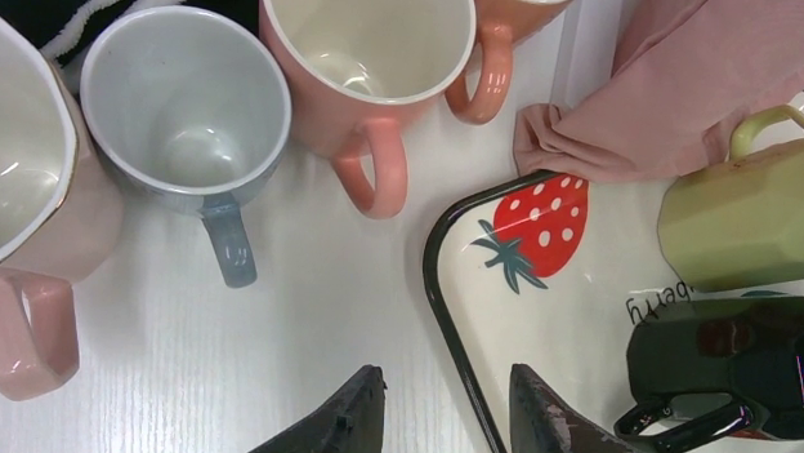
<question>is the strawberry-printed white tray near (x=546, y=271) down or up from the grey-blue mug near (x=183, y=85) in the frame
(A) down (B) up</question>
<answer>A</answer>
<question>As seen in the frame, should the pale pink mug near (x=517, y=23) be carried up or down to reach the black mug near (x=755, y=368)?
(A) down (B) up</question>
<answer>A</answer>
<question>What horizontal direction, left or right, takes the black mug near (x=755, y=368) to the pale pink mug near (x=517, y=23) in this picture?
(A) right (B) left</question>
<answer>B</answer>
